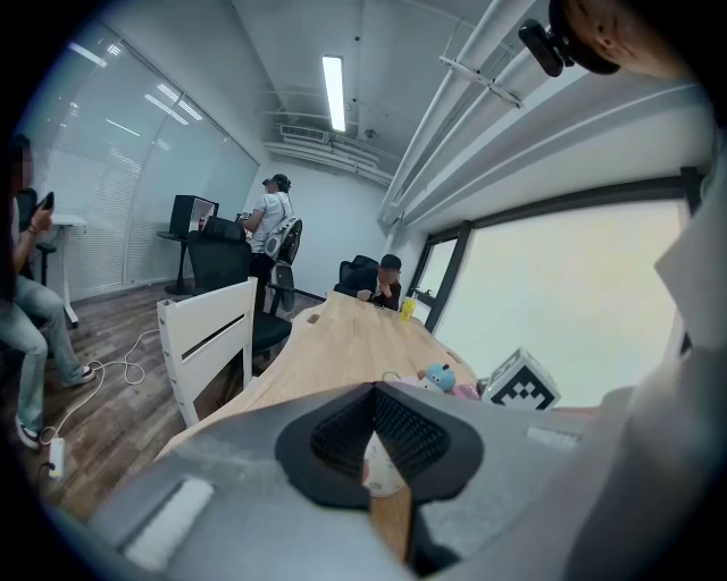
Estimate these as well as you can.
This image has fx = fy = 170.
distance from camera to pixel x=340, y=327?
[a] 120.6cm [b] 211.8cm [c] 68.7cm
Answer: c
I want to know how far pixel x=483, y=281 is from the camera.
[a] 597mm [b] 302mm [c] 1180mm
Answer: c
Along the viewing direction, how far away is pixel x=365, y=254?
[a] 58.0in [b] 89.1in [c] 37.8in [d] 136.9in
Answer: d
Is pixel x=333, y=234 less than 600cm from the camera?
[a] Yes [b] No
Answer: a
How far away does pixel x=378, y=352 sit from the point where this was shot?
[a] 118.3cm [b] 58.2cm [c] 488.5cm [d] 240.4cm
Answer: b
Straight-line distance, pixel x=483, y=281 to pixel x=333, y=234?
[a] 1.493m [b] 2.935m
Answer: b
